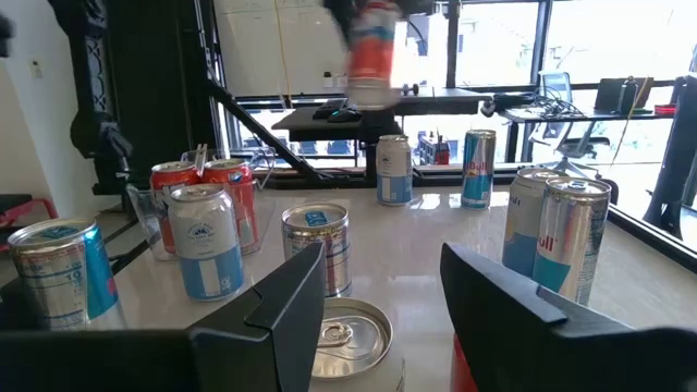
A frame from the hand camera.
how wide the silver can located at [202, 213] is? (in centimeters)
6.3 cm
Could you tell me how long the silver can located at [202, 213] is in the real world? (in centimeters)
12.6 cm
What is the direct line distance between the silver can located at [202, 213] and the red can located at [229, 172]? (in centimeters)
10.3 cm
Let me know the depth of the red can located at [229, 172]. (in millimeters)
449 mm
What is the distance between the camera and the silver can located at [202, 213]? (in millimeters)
358 mm
